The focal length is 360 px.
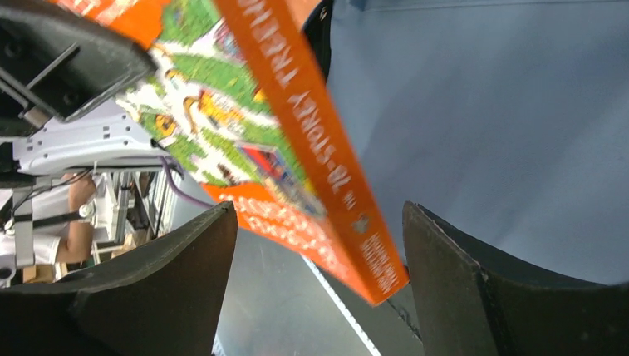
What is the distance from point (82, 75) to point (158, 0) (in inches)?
3.36

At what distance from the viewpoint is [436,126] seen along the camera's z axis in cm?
23.2

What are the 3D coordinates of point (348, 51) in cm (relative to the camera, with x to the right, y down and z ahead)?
(3.0, -11.1, 31.1)

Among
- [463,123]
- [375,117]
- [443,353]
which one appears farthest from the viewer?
[375,117]

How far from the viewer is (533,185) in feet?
0.584

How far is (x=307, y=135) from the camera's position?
12.5cm

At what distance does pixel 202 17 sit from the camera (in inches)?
4.05

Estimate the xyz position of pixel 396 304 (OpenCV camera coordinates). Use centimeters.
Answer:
(8.3, 12.7, 35.8)

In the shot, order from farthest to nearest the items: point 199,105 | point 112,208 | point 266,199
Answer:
point 112,208 → point 266,199 → point 199,105

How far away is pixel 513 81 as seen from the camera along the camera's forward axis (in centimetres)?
19.9

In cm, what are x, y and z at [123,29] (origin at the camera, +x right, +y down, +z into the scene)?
(-7.3, -5.7, 13.5)

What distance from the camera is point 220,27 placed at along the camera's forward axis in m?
0.101

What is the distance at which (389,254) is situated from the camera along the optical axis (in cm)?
17.2

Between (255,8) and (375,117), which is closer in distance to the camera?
(255,8)

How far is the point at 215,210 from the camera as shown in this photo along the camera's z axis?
0.130m

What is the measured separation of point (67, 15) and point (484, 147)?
0.212 metres

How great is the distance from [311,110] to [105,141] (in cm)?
42.7

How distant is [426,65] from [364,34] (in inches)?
2.96

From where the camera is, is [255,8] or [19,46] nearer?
[255,8]

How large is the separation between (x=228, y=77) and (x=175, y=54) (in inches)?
1.06

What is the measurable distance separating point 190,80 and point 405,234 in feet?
0.324

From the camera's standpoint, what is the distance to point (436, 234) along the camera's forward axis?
0.103 metres

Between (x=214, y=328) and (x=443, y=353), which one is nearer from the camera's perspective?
(x=443, y=353)
